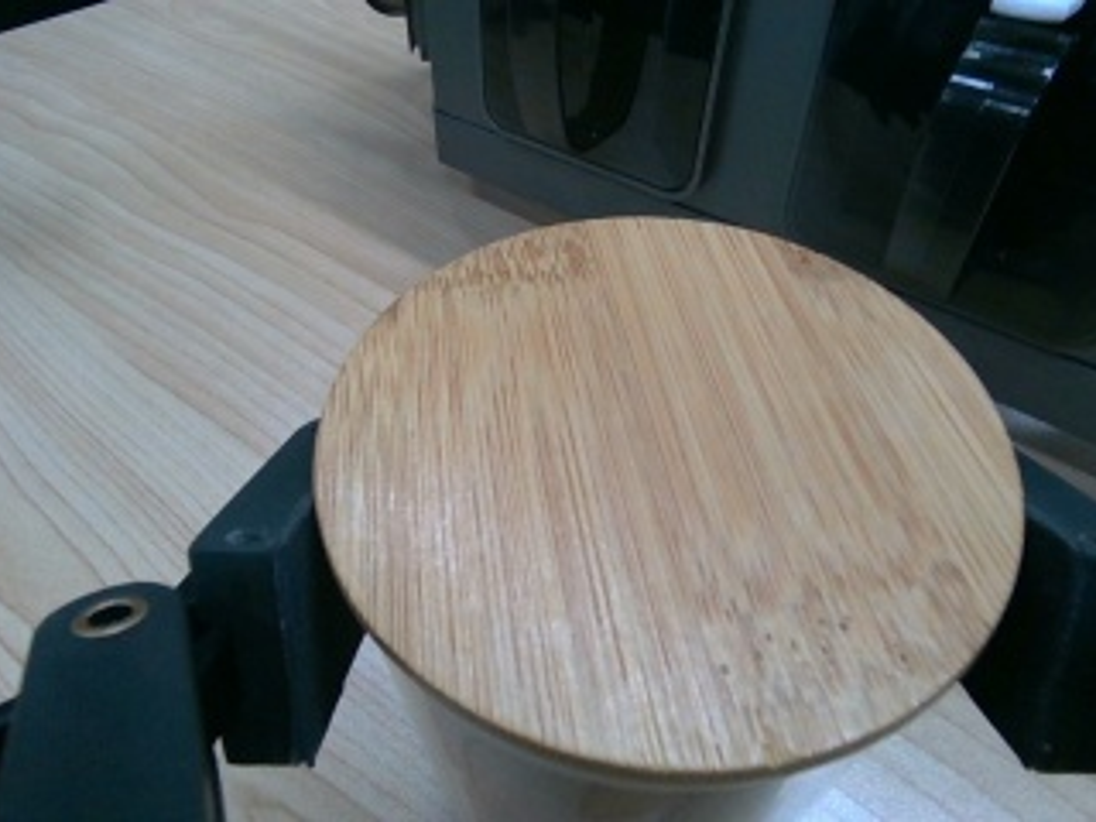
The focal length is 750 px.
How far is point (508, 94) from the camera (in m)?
0.238
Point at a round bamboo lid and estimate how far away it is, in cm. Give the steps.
Location: (673, 488)
Edge pixels: (320, 500), (1018, 500)
Apparent span = 1018 - 320 = 698 px
Actual span ≈ 5.4 cm
Depth = focal length × actual span / apparent span = 750 × 5.4 / 698 = 5.8 cm
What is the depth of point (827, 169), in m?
0.183
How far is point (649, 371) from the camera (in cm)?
6.5
